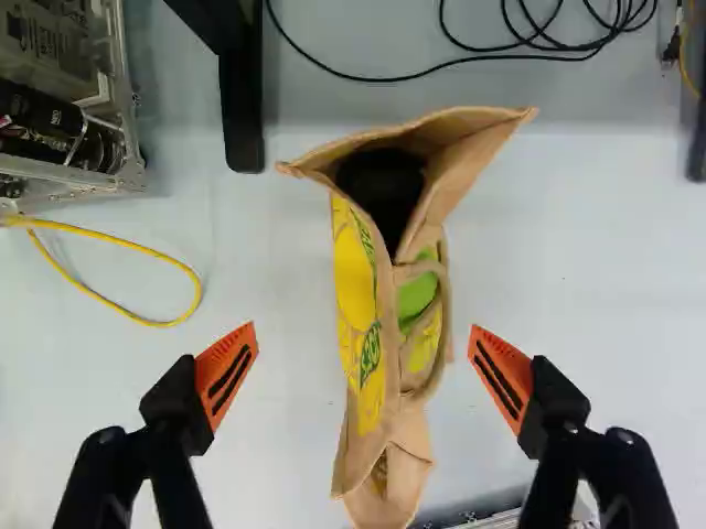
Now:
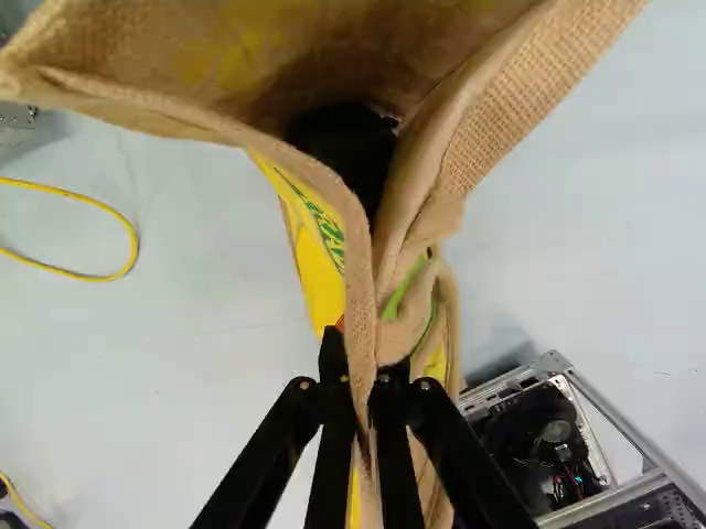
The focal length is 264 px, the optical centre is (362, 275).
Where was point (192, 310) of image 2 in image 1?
hidden
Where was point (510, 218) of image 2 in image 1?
[550, 355]
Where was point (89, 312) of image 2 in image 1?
[130, 351]
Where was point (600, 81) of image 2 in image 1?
[647, 256]
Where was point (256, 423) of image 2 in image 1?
[256, 497]
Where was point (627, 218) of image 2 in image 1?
[656, 376]
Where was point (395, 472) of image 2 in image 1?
on the gripper
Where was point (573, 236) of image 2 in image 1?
[605, 383]
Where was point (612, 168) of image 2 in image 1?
[649, 330]
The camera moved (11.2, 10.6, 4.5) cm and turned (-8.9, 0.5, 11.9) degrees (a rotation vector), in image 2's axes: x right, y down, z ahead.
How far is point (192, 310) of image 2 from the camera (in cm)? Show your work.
In image 1: hidden, so can't triangulate
Depth ≈ 57.5 cm
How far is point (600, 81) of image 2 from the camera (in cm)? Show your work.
In image 1: (647, 256)
Lens distortion: too large to triangulate
Depth ≈ 42.3 cm
